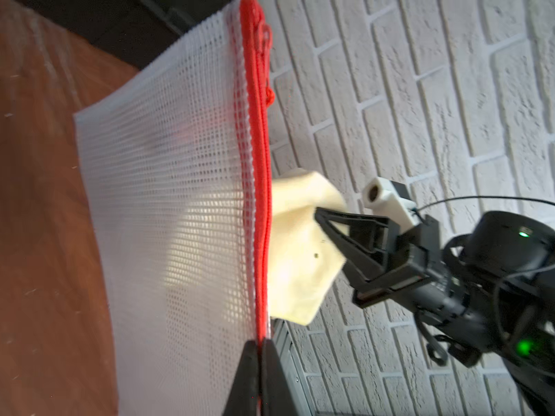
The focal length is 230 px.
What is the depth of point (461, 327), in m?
0.22
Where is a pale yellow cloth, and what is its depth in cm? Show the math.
Position in the image: (306, 260)
Edges: (303, 324), (311, 171)
Apparent size = √((311 − 303)² + (324 − 171)²) = 153 px
Physical size ≈ 15.2 cm
Depth = focal length × physical size ÷ apparent size = 230 × 15.2 ÷ 153 = 22.8 cm
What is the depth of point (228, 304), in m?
0.11
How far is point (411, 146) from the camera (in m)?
0.42
